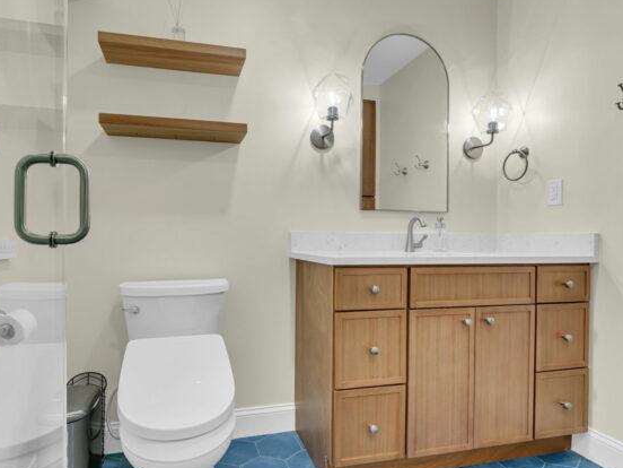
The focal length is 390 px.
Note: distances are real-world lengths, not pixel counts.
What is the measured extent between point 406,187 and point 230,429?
1527 millimetres

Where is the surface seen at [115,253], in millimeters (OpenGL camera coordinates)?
(-893, -90, -1668)

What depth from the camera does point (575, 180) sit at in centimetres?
195

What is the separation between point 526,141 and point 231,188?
161cm

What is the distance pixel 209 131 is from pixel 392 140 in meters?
1.00

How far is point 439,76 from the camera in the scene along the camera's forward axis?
2.27m

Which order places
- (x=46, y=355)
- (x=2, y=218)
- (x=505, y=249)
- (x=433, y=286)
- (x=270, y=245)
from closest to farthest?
(x=2, y=218), (x=46, y=355), (x=433, y=286), (x=270, y=245), (x=505, y=249)

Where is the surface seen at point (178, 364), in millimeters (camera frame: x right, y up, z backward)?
(-481, -470, -1339)

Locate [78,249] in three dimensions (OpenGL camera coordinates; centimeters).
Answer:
(-104, -7, -162)

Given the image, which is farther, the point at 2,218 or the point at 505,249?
the point at 505,249

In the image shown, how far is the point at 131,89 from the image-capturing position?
1702mm

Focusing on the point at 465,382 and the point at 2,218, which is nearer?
the point at 2,218

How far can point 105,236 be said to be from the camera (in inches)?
65.2

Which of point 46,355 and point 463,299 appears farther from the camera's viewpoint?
point 463,299

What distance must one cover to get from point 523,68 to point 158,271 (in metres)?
2.21

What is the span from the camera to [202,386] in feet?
4.09

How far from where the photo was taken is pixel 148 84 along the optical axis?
173 cm

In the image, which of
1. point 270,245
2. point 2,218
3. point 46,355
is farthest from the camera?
point 270,245

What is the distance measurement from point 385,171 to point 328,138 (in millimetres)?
367

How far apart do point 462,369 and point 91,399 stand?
4.75ft

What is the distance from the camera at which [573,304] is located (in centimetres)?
183

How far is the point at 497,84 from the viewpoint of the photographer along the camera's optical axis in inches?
94.3

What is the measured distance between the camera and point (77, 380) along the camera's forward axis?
1.59 metres
